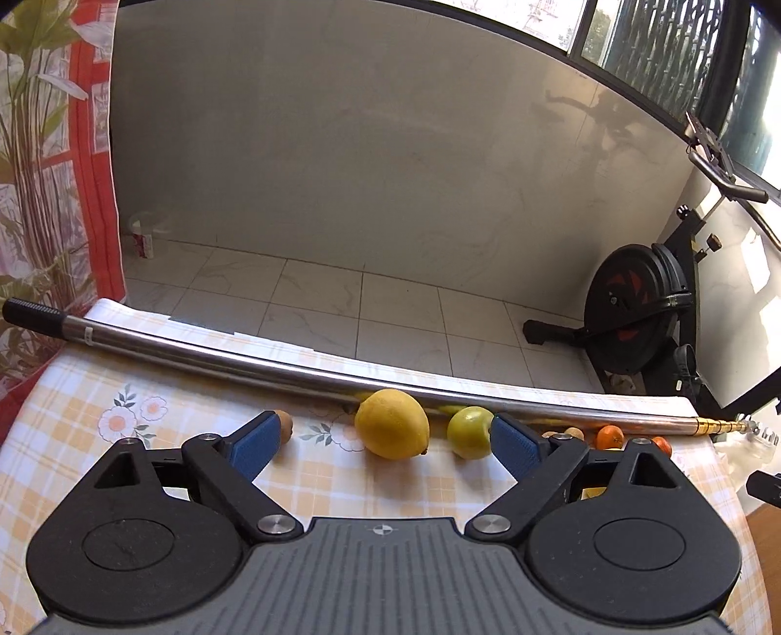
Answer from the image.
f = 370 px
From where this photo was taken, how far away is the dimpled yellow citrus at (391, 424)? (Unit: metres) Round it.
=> Maybe 0.27 metres.
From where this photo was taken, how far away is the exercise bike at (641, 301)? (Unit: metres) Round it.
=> Maybe 0.99 metres.
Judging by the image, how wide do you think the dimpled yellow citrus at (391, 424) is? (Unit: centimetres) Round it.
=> Roughly 5 centimetres.
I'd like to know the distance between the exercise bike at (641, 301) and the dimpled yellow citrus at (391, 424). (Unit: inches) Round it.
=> About 44 inches apart.
